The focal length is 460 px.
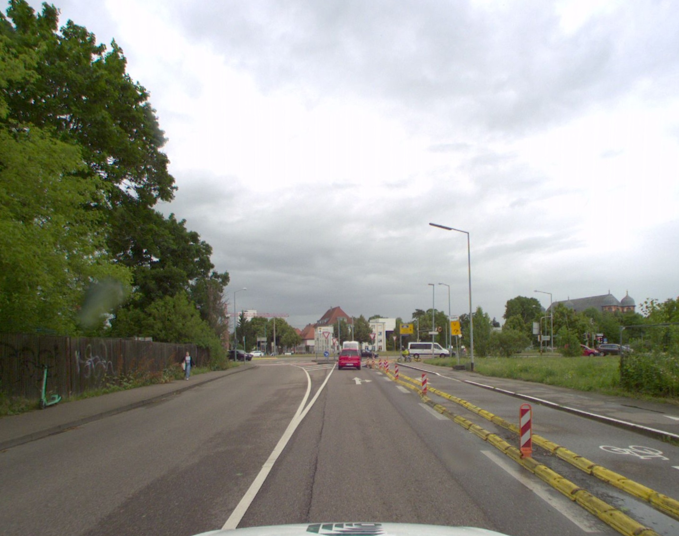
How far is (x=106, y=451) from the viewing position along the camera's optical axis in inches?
279

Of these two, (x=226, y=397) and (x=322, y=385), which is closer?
(x=226, y=397)

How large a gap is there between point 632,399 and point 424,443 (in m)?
7.61

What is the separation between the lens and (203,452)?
658 cm

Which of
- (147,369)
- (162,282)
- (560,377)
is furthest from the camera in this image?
(162,282)

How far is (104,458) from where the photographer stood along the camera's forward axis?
6.45 metres

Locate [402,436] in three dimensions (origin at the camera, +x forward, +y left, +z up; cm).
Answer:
(753, -106, -287)

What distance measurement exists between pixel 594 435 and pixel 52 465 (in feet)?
28.2

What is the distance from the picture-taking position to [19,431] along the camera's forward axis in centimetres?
860

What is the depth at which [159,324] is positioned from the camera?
118 ft

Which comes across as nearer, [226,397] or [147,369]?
[226,397]

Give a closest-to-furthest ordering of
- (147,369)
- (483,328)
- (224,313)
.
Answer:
(147,369)
(224,313)
(483,328)

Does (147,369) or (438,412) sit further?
(147,369)

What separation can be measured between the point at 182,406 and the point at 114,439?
16.5 ft

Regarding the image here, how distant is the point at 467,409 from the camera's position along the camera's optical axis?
427 inches

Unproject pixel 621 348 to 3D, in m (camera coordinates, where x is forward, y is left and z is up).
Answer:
(13.50, -8.34, -2.38)

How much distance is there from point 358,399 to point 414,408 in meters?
2.60

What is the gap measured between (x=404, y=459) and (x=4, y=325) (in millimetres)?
11266

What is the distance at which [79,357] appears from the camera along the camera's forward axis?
15403 millimetres

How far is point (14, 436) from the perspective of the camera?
796cm

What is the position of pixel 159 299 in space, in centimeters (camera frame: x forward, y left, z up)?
(4135, 1625, -297)

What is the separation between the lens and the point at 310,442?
706 centimetres

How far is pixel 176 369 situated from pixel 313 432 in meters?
21.2
